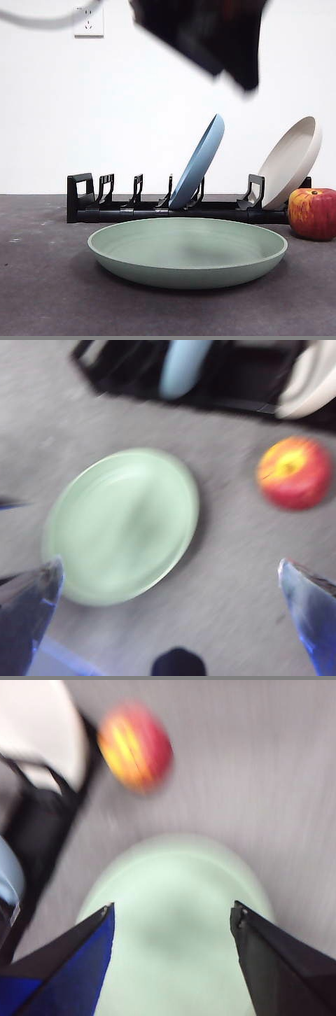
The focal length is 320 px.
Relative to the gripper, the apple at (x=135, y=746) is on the left.
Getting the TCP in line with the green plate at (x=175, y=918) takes 0.1 centimetres right and 10.3 centimetres down.
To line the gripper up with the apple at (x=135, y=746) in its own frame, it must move 5.6 centimetres up.
